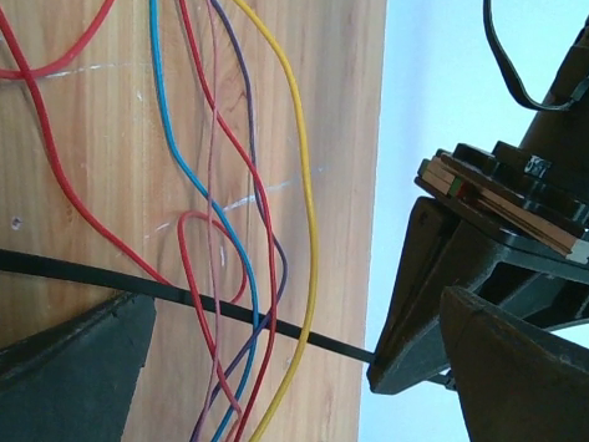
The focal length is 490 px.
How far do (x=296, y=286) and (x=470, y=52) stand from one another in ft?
1.185

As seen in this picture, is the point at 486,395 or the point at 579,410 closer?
the point at 579,410

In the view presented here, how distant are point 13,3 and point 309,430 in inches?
13.19

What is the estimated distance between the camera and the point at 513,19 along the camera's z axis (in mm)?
508

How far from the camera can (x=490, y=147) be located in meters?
0.520

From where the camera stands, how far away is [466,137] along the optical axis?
0.526 meters

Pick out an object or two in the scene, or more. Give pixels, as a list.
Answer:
- black zip tie (52,267)

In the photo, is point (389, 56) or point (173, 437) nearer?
point (173, 437)

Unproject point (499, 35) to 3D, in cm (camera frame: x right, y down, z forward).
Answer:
(21.8, -19.7, 51.4)

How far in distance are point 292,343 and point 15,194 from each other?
0.219 metres

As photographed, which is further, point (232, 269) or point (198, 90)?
point (232, 269)

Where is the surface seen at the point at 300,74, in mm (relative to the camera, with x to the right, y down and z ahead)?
(4, -85, 281)

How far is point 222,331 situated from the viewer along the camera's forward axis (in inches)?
8.30

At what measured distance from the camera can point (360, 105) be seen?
43.7cm

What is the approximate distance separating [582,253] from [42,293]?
147 millimetres

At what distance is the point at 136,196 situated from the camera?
0.492 ft

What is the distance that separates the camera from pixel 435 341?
18.3 centimetres

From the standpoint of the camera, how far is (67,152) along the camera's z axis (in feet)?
0.403
